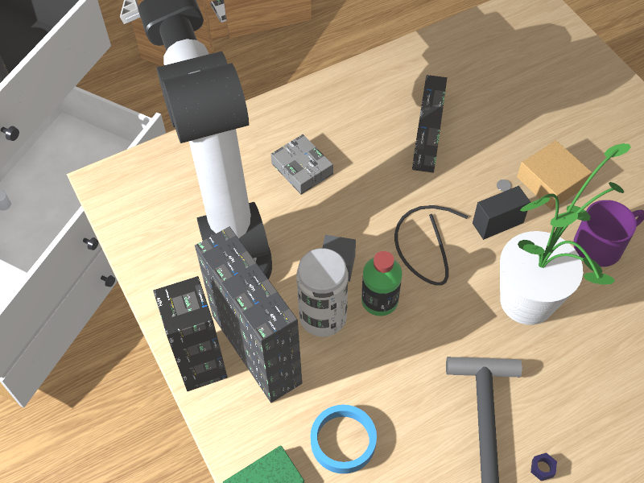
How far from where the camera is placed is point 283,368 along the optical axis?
1223 millimetres

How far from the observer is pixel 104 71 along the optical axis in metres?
2.62

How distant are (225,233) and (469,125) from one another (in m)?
0.58

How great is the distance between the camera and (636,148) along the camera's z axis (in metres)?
1.54

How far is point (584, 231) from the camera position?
54.36 inches

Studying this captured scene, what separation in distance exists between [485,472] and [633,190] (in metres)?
0.59

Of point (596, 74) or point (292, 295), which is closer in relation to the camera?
point (292, 295)

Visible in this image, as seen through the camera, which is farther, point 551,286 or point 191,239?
point 191,239

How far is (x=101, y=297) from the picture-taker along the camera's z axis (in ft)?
6.55

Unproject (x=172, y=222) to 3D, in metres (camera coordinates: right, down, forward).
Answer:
(-0.253, -0.032, 1.468)

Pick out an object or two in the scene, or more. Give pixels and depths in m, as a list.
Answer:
- mug (608, 227): 1.446 m
- nut (548, 461): 1.233 m

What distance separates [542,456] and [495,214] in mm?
386

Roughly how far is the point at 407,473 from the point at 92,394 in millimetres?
1062

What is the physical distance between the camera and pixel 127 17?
4.294 ft

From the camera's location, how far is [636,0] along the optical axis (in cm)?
275.6

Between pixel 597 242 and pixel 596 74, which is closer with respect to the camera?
pixel 597 242

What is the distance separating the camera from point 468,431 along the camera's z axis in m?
1.27

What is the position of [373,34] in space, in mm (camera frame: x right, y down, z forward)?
(161, -643, 2687)
